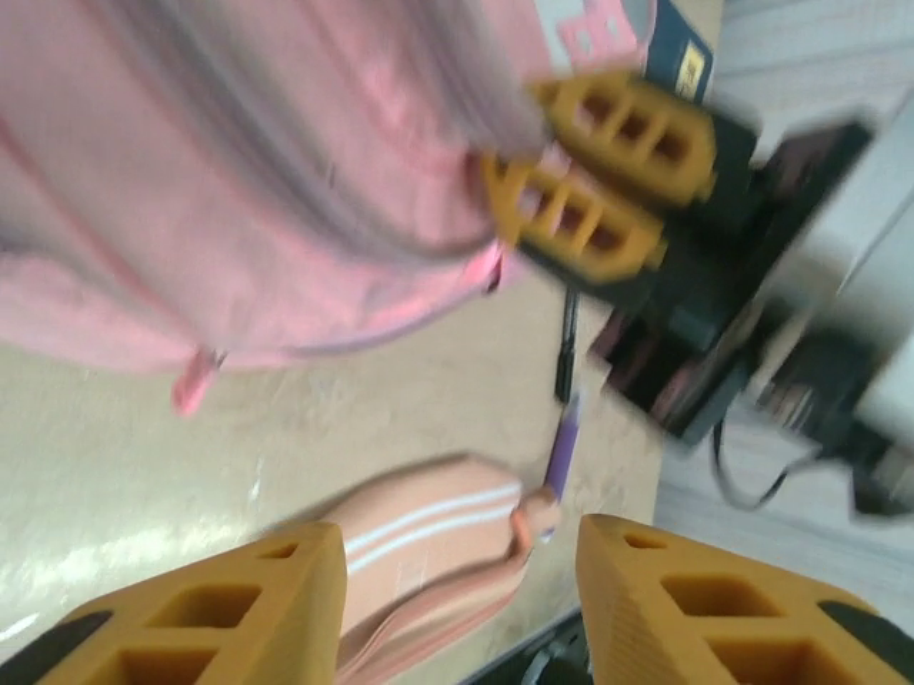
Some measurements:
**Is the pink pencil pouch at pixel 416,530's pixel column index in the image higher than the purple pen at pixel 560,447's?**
no

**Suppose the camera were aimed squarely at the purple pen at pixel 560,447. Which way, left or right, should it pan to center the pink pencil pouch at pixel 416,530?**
left

